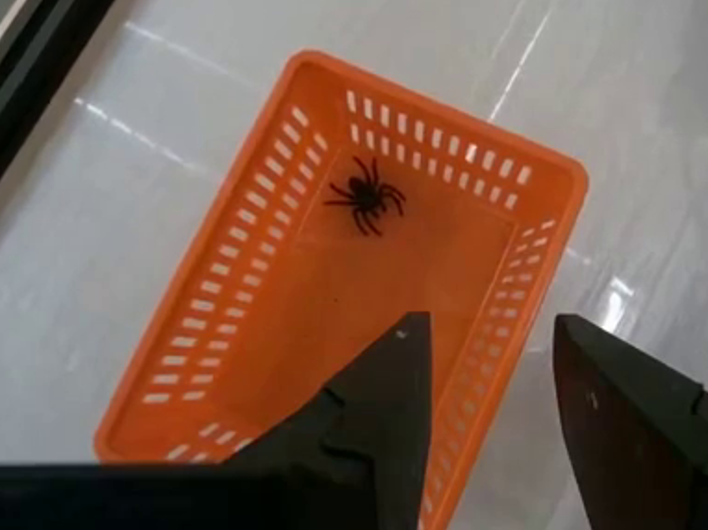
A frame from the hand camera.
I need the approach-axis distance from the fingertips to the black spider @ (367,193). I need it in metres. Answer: 0.150m
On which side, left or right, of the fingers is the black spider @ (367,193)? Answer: left
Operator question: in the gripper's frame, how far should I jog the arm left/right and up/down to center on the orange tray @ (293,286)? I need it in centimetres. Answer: 7.2cm to the left / 5.0cm down
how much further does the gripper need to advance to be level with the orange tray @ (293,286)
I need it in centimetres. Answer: 13.2cm
